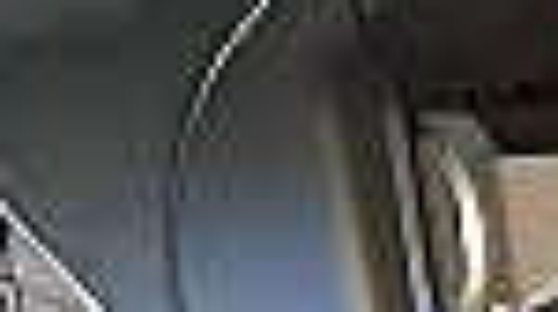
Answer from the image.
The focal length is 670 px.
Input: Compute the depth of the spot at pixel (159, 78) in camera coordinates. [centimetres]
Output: 39.4 cm
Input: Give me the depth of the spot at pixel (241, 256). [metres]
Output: 0.389 m
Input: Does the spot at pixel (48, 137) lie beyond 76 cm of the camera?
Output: No
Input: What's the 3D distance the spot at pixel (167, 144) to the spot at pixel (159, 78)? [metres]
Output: 0.040 m
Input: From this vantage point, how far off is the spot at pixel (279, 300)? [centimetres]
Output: 38.9 cm
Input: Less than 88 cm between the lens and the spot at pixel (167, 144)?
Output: Yes
